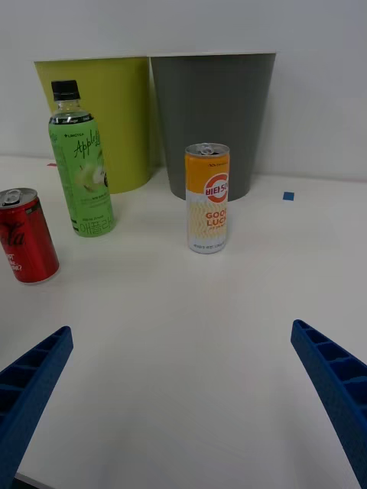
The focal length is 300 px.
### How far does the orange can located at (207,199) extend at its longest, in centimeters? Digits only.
13.8

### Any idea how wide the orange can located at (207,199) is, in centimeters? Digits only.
5.1

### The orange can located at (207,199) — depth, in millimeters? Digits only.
357

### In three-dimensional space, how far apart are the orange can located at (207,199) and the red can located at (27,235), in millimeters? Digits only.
207

